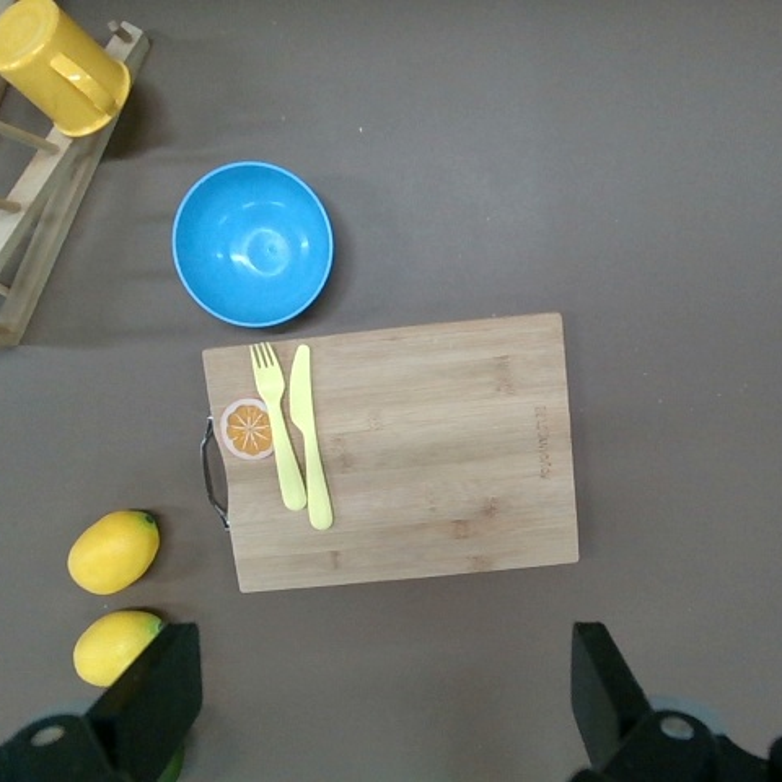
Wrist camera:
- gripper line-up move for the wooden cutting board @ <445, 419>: right 26 mm and up 6 mm
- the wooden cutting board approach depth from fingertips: 420 mm
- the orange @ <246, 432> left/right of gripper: left
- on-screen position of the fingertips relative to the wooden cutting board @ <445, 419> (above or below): below
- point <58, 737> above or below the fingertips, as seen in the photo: below
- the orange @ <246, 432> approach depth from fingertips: 419 mm
